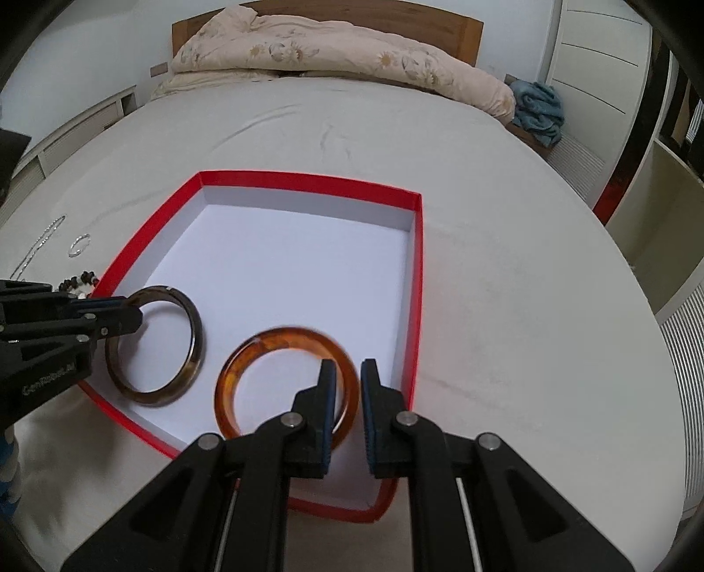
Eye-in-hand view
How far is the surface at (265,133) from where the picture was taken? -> 36.8 cm.
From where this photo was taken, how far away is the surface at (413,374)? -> 10.6 cm.
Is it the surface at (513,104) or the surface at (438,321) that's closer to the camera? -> The surface at (438,321).
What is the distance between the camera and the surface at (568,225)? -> 30.1 cm.
